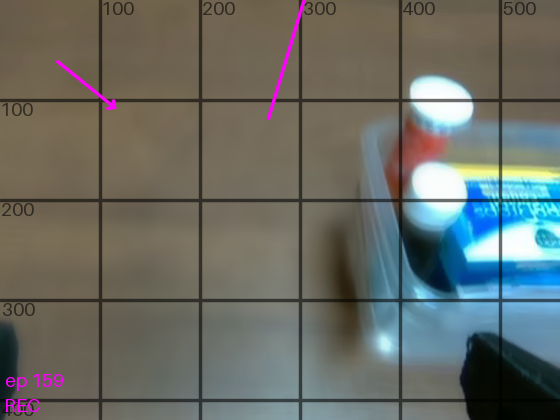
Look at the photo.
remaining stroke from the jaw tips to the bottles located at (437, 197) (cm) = 14
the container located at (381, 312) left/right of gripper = right
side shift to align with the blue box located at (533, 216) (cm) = right: 18
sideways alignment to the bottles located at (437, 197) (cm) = right: 10
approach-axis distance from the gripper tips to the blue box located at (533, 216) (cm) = 18
